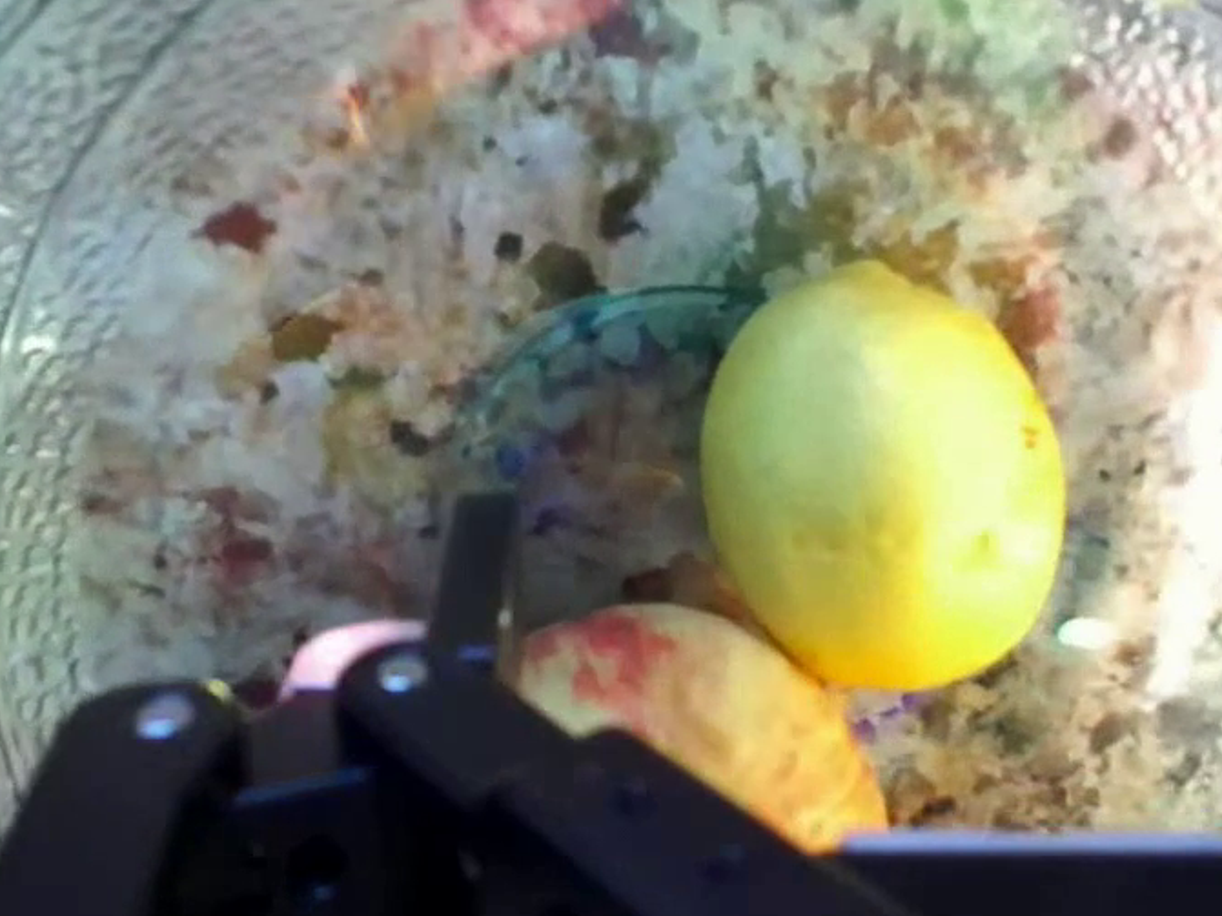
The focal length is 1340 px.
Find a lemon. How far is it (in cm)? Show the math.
Location: (878, 454)
Endpoints: (795, 288), (967, 676)
Apparent span = √((967 − 795)² + (676 − 288)²) = 424 px
Physical span ≈ 6.7 cm
Distance = focal length × physical span / apparent span = 1340 × 6.7 / 424 = 21.2 cm
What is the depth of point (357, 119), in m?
0.23
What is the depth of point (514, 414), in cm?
24.5
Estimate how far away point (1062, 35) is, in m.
0.24
